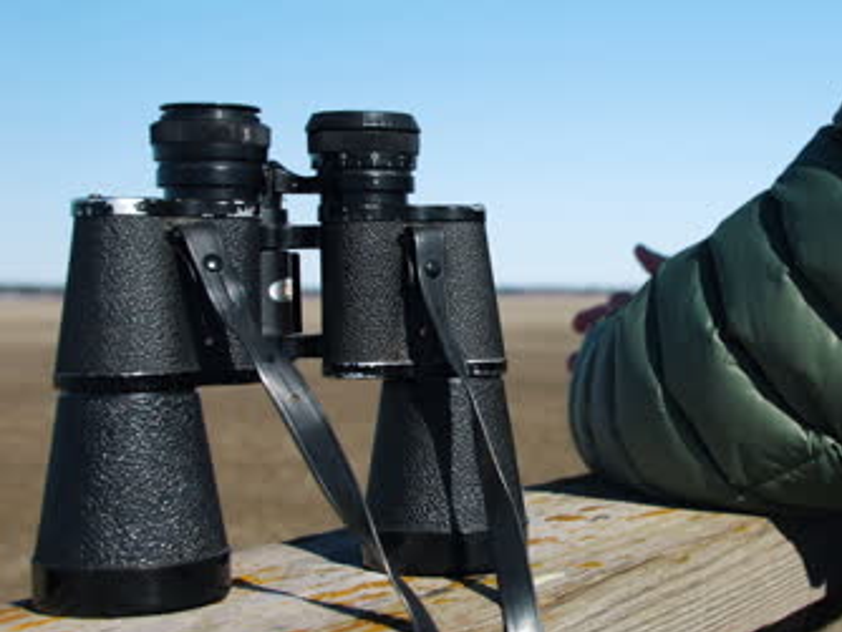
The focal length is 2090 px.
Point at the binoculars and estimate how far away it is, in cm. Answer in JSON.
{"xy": [190, 346], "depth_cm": 73.8}
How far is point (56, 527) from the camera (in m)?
0.730
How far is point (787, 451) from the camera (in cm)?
81.2
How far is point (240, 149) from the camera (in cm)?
76.2
